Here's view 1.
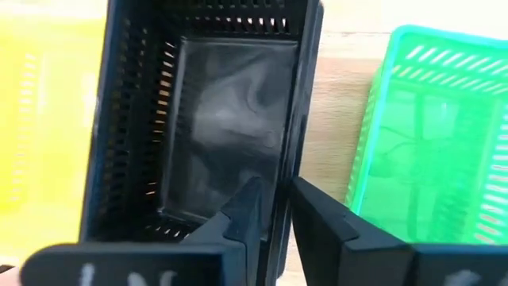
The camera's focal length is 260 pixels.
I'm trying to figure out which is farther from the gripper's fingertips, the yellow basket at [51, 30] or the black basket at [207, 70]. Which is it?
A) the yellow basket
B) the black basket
A
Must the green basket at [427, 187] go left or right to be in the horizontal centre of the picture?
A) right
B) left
B
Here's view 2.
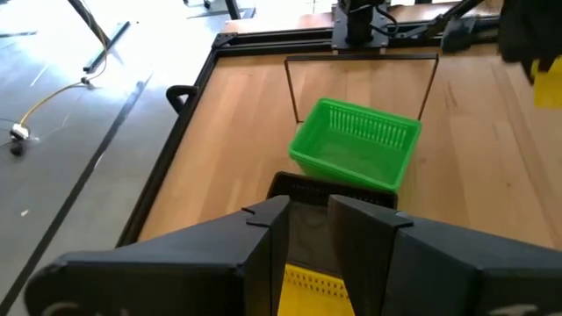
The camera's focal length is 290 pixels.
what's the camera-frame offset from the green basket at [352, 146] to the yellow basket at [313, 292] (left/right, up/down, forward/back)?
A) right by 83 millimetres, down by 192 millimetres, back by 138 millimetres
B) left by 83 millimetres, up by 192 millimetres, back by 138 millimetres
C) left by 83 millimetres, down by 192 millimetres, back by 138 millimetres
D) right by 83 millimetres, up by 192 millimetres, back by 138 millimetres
C
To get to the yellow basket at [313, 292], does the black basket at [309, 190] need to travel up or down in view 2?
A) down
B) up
A
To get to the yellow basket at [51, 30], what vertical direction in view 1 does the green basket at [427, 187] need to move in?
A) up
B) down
A
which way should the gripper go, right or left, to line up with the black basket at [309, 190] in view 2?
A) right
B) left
A
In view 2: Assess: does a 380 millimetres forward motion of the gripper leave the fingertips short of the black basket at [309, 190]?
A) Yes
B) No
B
